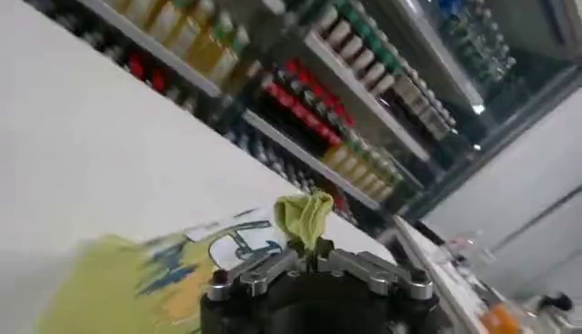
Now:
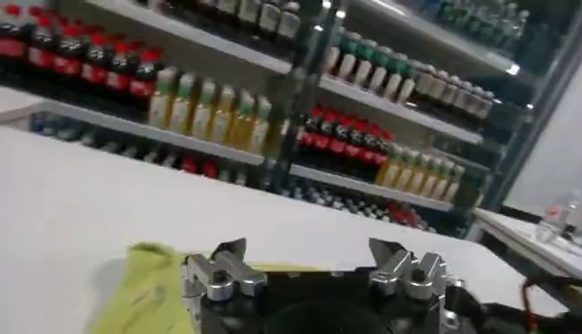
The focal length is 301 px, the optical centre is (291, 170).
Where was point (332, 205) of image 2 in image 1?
[272, 165]
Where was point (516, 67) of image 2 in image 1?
[483, 107]
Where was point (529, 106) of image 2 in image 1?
[476, 147]
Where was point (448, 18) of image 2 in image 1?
[450, 32]
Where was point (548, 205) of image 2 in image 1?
[453, 234]
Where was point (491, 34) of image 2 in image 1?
[477, 67]
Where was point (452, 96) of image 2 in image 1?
[421, 109]
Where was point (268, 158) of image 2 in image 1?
[226, 94]
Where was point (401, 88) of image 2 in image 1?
[380, 80]
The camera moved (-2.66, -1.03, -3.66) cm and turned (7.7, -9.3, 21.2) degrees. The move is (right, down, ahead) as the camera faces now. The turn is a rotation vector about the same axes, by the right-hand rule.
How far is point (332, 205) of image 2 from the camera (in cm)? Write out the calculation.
Same point in image 1: (272, 165)
Lens distortion: small
Without the rotation = (272, 165) rotated by (-7.7, 9.3, -21.2) degrees = (327, 203)
Shift in x = 327 - 332 = -5 px, too small to triangulate
Depth by eye ≈ 132.4 cm
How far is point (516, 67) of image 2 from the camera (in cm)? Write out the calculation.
Same point in image 1: (483, 107)
Lens distortion: small
Without the rotation = (483, 107) rotated by (-7.7, 9.3, -21.2) degrees = (517, 63)
Shift in y = 63 - 67 = -4 px, too small to triangulate
Depth by eye ≈ 142.2 cm
